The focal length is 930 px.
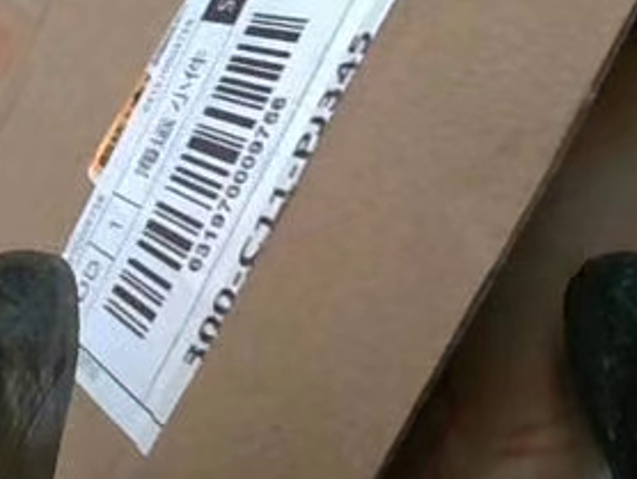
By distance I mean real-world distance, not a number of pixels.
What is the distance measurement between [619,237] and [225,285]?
0.049m

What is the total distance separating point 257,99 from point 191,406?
0.152 feet

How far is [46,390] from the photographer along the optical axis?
0.083 m

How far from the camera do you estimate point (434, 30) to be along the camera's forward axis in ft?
0.376

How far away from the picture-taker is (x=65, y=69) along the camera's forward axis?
0.617 ft

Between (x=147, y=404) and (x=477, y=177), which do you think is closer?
(x=477, y=177)

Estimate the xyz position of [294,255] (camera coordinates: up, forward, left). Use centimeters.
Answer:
(-0.2, 11.7, 0.3)

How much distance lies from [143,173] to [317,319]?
53mm

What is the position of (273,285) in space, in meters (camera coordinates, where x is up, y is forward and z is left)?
(-0.006, 0.118, 0.006)

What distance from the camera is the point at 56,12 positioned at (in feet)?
0.660

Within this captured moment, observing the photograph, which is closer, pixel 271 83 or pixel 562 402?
pixel 562 402

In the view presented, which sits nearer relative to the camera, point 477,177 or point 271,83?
point 477,177

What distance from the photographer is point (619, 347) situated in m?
0.088

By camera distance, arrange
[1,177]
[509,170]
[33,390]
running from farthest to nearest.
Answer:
[1,177]
[509,170]
[33,390]

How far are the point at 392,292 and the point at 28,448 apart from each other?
0.144ft

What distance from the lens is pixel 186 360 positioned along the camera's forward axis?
0.406 ft

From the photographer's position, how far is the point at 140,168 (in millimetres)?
151

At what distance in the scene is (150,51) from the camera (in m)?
0.165

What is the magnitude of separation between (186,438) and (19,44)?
0.579ft

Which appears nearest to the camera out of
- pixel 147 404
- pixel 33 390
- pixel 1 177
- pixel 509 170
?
pixel 33 390

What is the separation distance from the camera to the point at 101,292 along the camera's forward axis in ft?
0.474

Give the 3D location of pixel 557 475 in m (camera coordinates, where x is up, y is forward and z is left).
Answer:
(-0.025, 0.102, -0.025)
